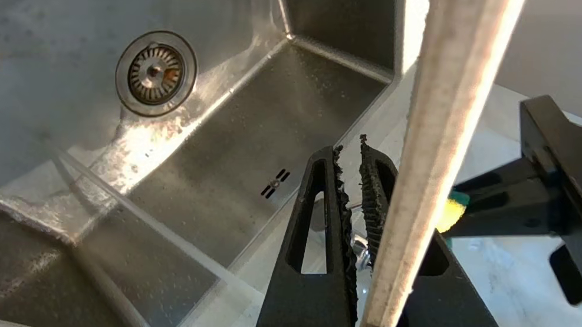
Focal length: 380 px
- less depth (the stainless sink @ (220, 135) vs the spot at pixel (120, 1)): The spot at pixel (120, 1)
